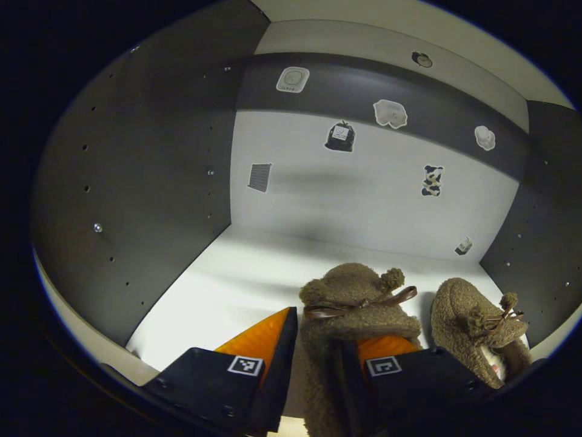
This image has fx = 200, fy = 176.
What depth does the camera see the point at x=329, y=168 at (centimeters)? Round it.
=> Approximately 25 cm
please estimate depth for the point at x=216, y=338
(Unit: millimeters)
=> Approximately 137 mm
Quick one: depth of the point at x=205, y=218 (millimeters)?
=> Approximately 248 mm
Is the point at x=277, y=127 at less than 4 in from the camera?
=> No
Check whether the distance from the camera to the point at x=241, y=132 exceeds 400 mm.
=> No
